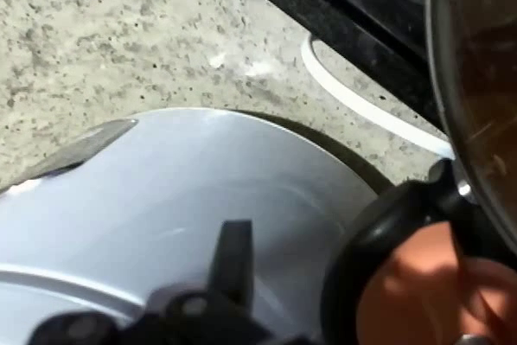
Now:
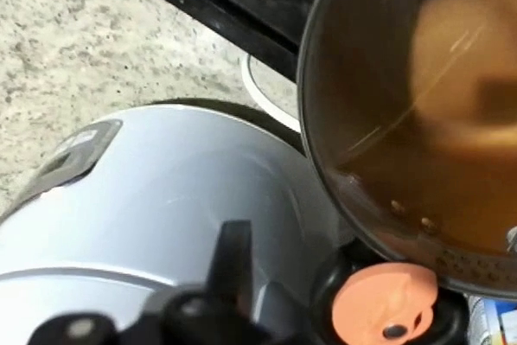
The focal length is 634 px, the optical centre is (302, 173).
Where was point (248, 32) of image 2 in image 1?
[313, 1]
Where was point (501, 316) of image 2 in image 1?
out of view
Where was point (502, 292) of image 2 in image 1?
out of view
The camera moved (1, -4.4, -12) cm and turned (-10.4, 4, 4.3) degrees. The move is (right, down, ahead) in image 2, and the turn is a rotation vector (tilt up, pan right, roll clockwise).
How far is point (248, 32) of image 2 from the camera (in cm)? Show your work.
Same point in image 1: (313, 1)
Lens distortion: small
Without the rotation = (313, 1) rotated by (10.4, -4, -4.3) degrees = (249, -130)
Disparity in y = -130 - 32 = -162 px
Pixels from centre = -130 - 173 = -303 px
Depth = (focal length × move down - pixels from centre × move ahead) / disparity = (634 × (-4.4) - (-303) × (-12)) / (-162) = (-2789.6 - 3636) / (-162) = -6425.6 / (-162) = 39.7 cm
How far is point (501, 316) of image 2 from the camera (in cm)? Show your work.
Same point in image 1: out of view, so can't triangulate
Depth ≈ 47.3 cm
